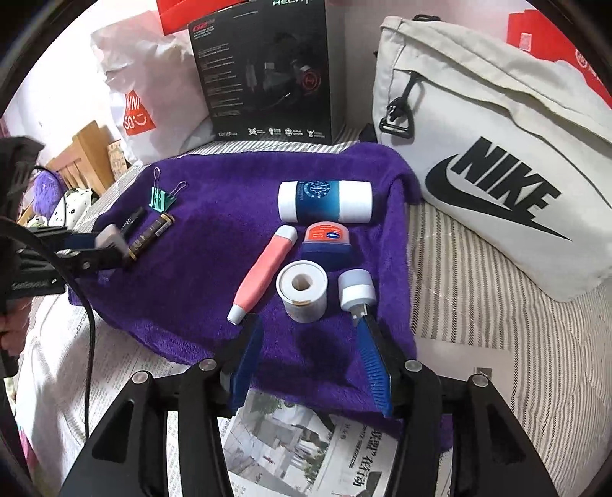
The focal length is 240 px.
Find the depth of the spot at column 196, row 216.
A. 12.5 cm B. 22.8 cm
B

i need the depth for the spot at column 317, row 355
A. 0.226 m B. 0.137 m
B

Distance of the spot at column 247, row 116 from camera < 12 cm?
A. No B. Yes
A

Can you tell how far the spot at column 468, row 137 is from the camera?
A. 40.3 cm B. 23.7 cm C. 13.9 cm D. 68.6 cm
C

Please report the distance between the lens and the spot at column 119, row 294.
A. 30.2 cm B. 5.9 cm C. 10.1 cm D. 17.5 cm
D

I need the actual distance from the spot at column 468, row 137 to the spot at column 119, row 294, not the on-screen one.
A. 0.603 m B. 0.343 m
B

